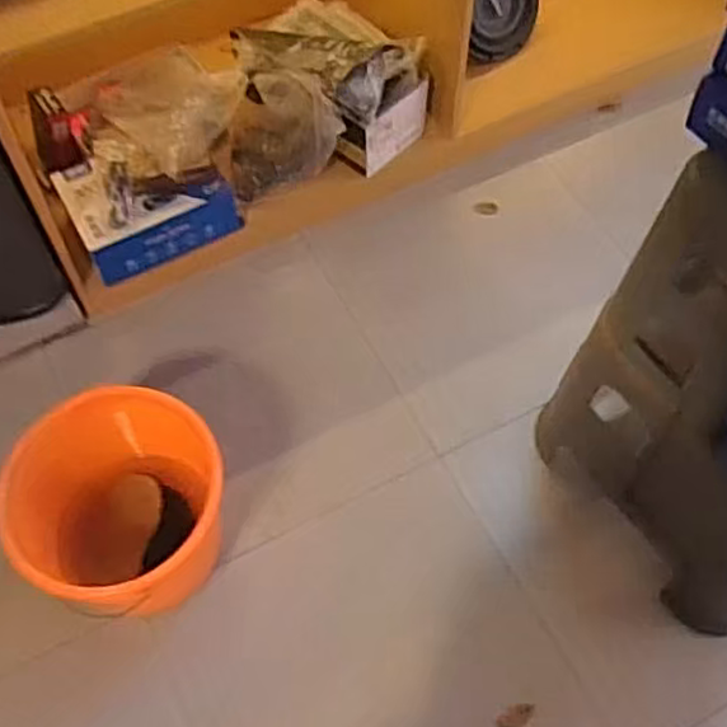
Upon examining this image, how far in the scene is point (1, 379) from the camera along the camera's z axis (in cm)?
158.3

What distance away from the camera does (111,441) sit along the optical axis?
1.330 metres

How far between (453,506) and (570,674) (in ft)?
1.101

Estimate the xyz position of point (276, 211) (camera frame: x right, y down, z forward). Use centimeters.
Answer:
(-18.0, -31.4, 177.5)

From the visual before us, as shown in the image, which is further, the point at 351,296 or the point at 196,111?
the point at 351,296

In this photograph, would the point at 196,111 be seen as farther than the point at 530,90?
No

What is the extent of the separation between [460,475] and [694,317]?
0.554m

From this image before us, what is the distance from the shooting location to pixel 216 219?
5.488ft

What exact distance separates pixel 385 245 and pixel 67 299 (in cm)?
68.2

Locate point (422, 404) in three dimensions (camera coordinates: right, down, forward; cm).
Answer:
(11.2, 7.8, 163.8)

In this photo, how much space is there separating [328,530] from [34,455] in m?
0.549

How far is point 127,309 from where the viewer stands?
171.2cm

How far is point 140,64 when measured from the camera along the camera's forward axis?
1740mm

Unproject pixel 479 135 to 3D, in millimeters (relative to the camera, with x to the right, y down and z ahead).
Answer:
(272, -534, 2018)

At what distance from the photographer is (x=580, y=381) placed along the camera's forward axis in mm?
1452

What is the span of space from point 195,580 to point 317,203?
798 millimetres

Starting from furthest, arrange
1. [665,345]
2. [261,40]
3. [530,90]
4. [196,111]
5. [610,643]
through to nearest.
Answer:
1. [530,90]
2. [261,40]
3. [196,111]
4. [610,643]
5. [665,345]

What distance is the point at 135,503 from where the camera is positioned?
4.552ft

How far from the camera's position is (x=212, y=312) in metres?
1.811

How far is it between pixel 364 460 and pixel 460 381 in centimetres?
24.4

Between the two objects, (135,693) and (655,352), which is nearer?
(655,352)

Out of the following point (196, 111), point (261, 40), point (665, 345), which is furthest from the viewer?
point (261, 40)

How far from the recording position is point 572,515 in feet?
4.885
